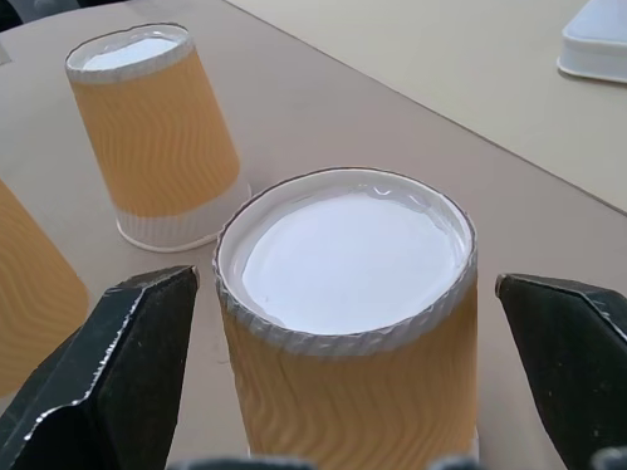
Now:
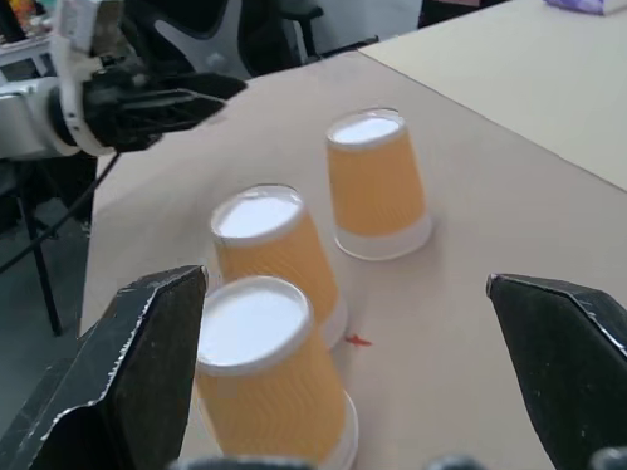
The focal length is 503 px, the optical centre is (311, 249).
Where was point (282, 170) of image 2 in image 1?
[69, 126]
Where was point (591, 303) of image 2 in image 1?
on the gripper
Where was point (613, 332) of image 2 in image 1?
on the gripper
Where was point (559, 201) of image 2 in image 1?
[419, 159]
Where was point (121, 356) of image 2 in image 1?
on the gripper
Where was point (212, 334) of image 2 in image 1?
out of view
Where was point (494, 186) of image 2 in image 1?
[339, 141]
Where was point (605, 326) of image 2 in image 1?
on the gripper
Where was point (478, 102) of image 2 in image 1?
[327, 41]
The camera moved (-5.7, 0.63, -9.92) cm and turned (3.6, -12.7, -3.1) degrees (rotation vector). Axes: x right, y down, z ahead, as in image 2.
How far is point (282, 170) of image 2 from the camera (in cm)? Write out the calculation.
In image 1: (69, 126)
Lens distortion: small
Corrected for the turn = (69, 126) rotated by (-3.6, 12.7, 3.1) degrees = (202, 158)
Disparity in x = 202 − 282 = -80 px
Pixels from centre = 202 − 311 = -109 px
Depth = (focal length × move right − pixels from centre × move ahead) / disparity = (503 × (-5.7) − (-109) × (-9.92)) / (-80) = (-2867.1 − 1081.28) / (-80) = -3948.38 / (-80) = 49.4 cm
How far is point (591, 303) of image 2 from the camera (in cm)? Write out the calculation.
In image 1: it moves with the camera, so can't triangulate
Depth by eye ≈ 7.3 cm
